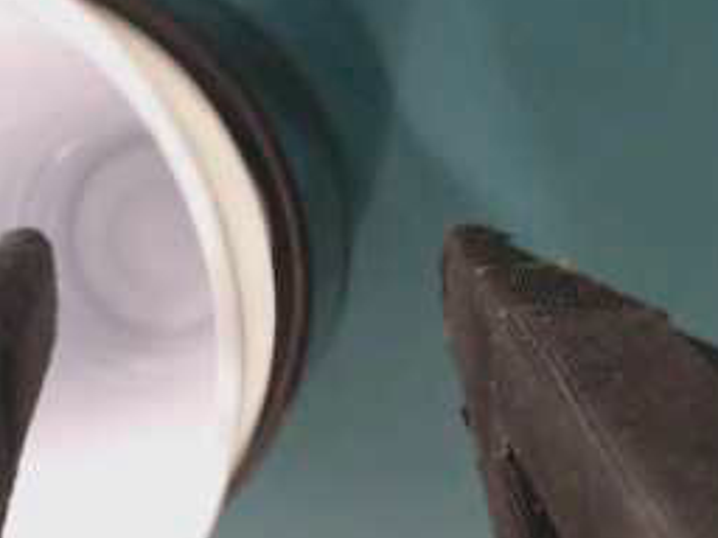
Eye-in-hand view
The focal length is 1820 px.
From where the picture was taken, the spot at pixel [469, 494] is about 262 mm away.
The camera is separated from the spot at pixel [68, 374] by 250 mm.
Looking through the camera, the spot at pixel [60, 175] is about 253 mm away.
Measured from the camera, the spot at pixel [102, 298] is 258 mm away.
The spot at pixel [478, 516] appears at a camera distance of 263 mm.
